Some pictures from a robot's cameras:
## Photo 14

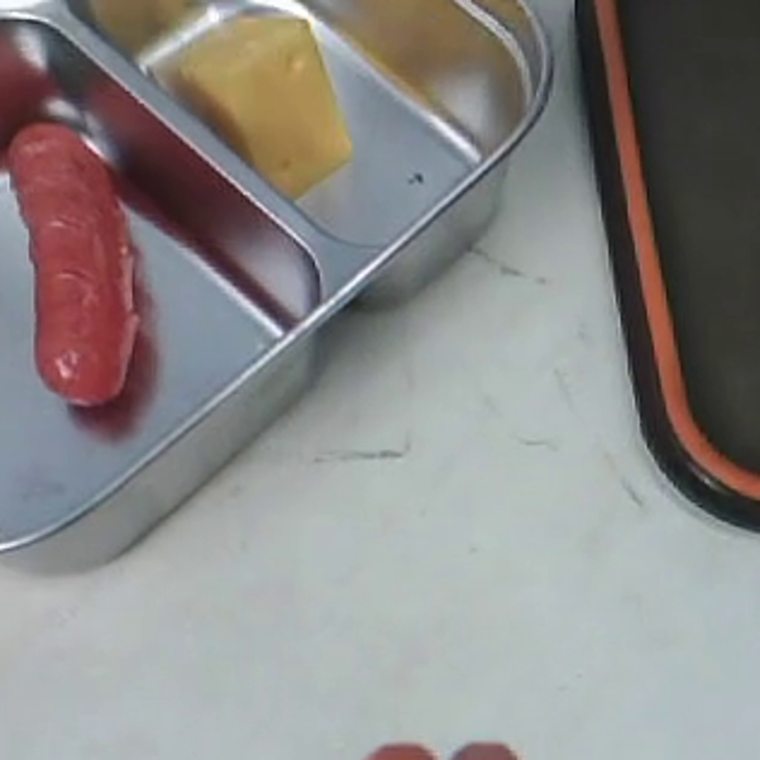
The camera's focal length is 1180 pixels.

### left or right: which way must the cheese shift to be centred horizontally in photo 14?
Right

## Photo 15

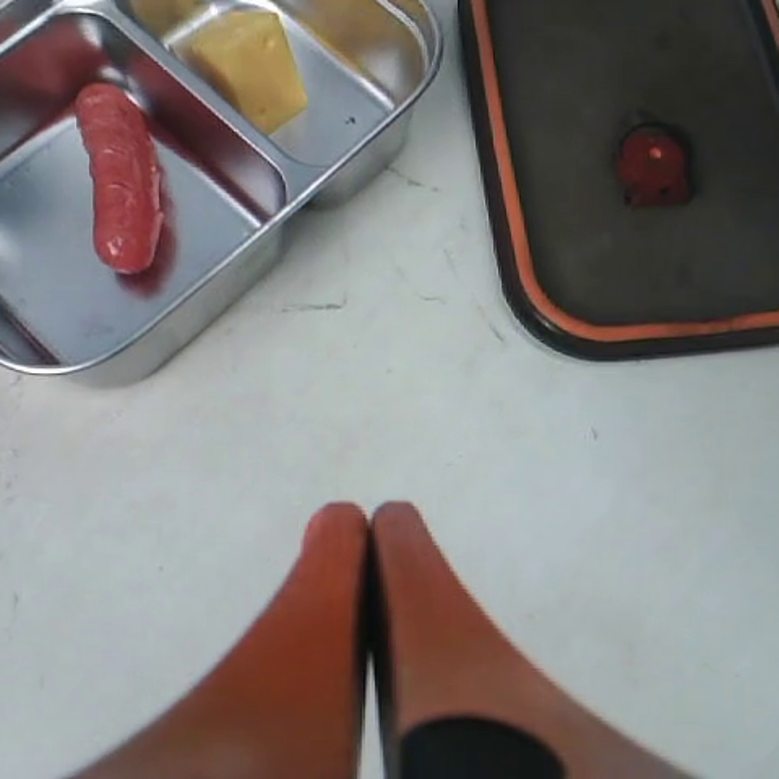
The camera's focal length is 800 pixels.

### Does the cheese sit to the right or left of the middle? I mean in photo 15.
Left

